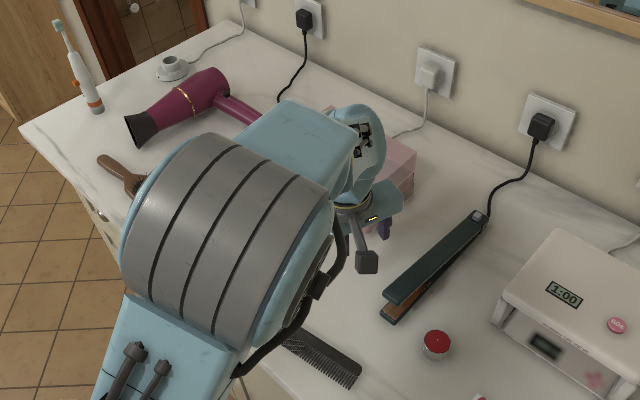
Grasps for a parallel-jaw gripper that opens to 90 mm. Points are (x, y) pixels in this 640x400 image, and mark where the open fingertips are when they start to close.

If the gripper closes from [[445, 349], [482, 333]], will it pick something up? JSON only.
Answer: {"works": false, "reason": "finger_hits_object"}

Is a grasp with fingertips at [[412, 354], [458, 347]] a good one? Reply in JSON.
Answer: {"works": true}

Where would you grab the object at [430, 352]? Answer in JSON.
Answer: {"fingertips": [[415, 342], [455, 355]]}

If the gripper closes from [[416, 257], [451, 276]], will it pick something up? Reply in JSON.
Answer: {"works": true}

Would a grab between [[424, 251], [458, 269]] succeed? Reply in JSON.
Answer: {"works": true}

